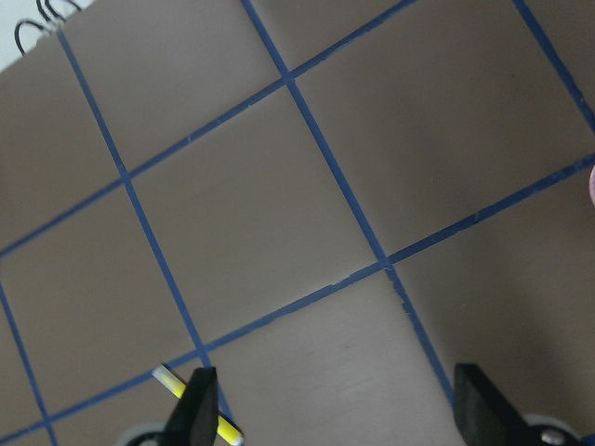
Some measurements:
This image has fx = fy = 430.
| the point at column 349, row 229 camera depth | 48 centimetres |
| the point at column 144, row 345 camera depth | 53 centimetres |
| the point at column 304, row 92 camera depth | 49 centimetres |
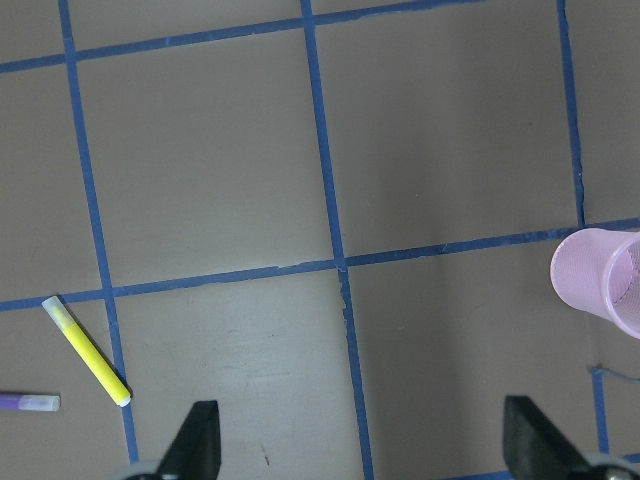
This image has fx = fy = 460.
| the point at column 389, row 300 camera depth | 47 centimetres |
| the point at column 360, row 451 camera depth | 48 centimetres |
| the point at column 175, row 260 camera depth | 47 centimetres |
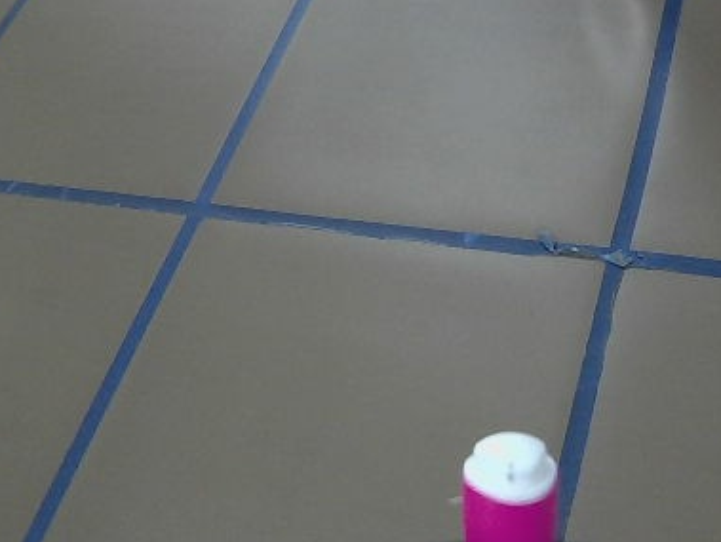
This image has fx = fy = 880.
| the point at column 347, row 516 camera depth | 40 centimetres |
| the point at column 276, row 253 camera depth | 50 centimetres |
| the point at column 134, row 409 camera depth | 47 centimetres |
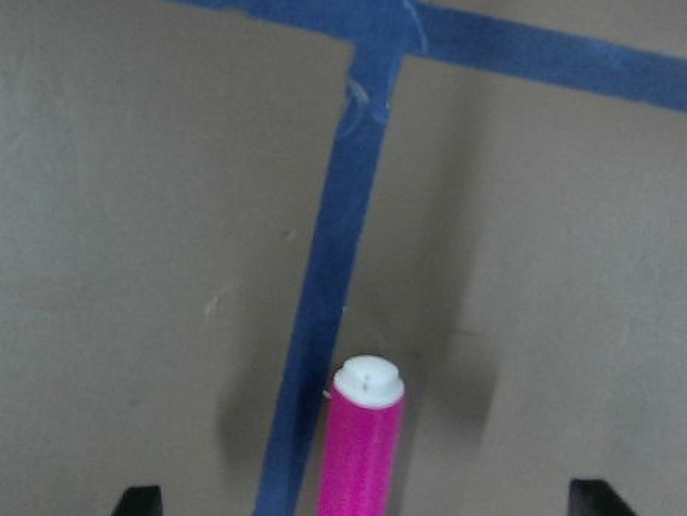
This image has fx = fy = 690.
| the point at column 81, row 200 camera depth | 14 centimetres |
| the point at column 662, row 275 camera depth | 15 centimetres |
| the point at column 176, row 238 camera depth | 14 centimetres |
